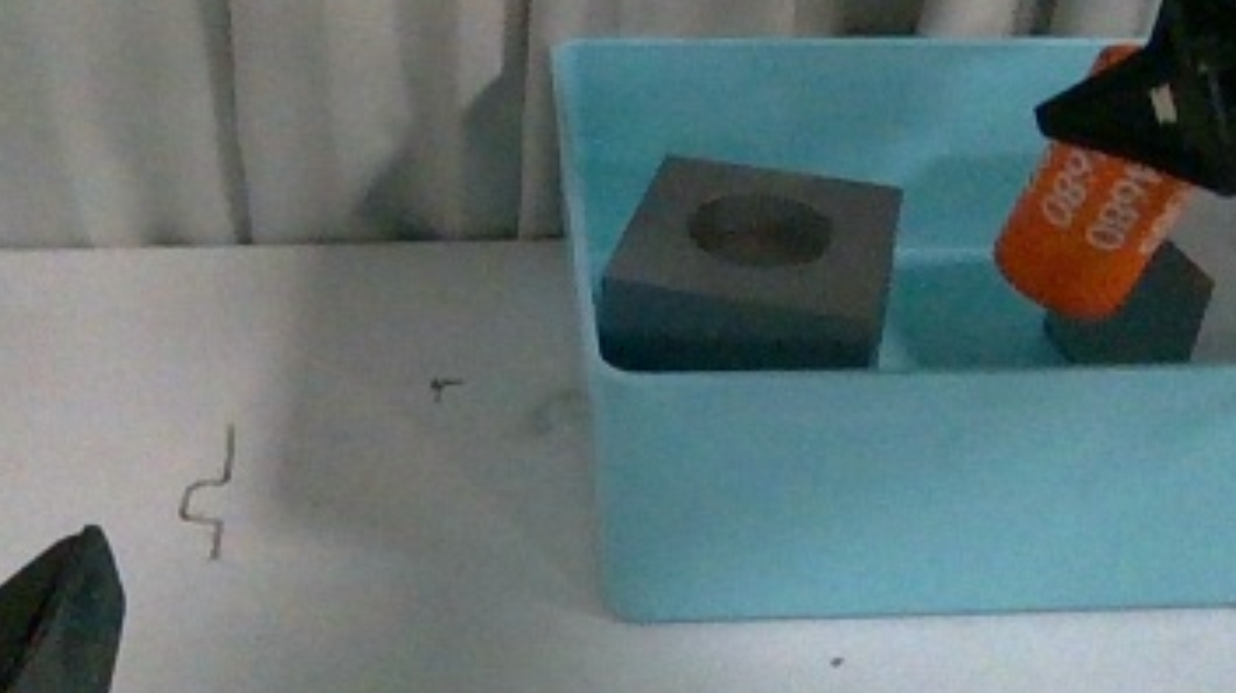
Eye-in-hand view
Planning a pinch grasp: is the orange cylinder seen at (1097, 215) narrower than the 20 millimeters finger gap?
no

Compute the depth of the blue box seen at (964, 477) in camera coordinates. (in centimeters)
Its depth is about 40.3 centimeters.

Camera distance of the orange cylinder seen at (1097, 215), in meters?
About 0.426 meters from the camera.

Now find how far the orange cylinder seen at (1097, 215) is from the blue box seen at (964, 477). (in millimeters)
About 93 millimeters, straight-line.

